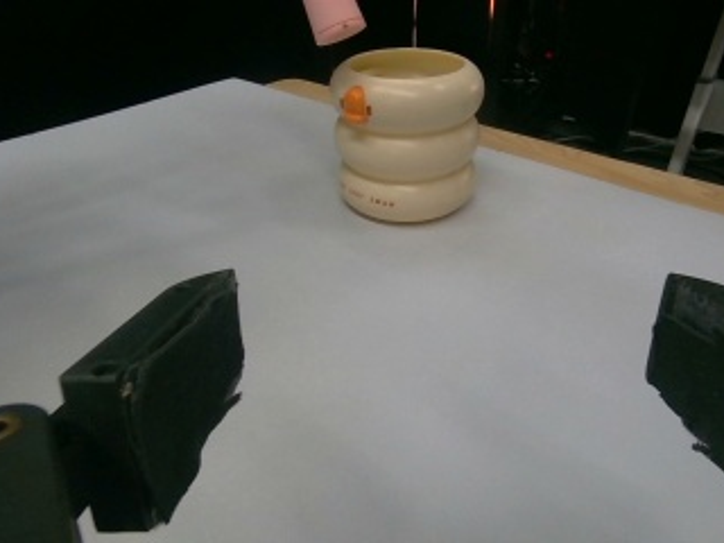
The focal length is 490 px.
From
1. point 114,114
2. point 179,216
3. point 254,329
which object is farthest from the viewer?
point 114,114

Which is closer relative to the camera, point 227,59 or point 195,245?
point 195,245

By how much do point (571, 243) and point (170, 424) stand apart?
30.0 centimetres

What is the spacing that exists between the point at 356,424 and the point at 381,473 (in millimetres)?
26

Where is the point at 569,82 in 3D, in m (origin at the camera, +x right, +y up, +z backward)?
(0.828, 0.755, -1.906)

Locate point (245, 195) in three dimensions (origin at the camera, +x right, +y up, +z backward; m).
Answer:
(-0.090, 0.059, -0.392)

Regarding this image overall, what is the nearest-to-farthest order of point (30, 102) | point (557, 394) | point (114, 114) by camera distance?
point (557, 394) < point (114, 114) < point (30, 102)

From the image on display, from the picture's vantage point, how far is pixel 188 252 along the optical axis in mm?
331

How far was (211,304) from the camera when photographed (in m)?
0.080

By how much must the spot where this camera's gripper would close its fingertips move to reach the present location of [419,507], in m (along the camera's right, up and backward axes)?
(0.005, -0.082, -0.071)

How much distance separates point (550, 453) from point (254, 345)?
0.151 meters

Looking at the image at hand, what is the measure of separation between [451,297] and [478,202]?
11.5cm

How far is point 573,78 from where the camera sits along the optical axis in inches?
73.94

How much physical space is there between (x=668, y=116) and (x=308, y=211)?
1.845 metres

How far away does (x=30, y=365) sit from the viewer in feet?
0.842

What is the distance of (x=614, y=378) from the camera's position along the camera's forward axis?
22.4cm

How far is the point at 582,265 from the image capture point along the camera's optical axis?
296 mm

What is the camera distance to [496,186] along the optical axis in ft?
1.260

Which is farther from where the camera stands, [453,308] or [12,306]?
[12,306]

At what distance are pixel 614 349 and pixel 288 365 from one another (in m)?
0.163

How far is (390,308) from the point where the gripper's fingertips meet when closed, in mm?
164

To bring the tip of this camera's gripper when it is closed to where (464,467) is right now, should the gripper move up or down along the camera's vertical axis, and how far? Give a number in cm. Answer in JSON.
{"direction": "down", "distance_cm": 7.2}

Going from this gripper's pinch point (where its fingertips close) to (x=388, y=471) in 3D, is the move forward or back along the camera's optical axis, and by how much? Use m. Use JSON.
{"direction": "forward", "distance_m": 0.084}

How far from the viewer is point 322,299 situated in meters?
0.285

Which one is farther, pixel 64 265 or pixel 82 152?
pixel 82 152

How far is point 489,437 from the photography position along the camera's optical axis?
0.205 m

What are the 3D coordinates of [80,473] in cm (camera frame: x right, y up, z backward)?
(-3.6, -2.6, -6.5)
